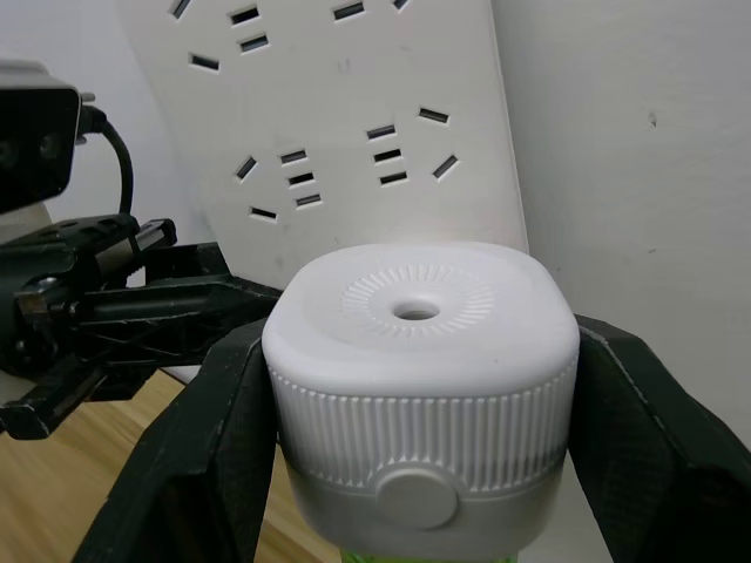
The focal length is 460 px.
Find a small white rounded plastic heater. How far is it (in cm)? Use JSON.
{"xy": [420, 360], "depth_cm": 6.8}
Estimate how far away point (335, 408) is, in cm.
6.8
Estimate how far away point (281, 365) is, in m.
0.072
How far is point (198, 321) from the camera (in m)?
0.128
